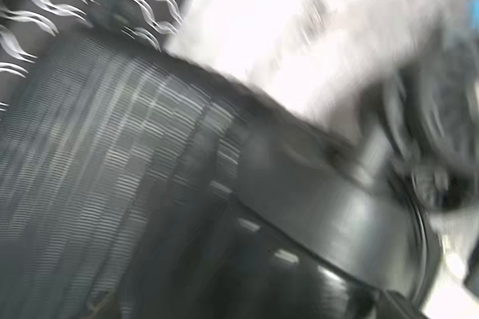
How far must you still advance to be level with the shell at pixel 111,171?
About 113 mm

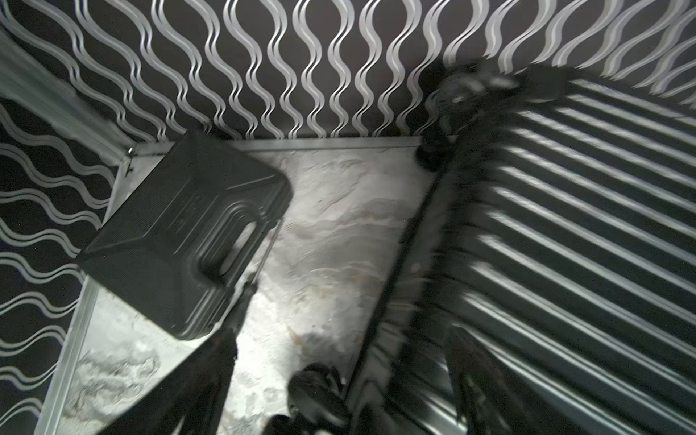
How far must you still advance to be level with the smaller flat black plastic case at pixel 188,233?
About 206 mm

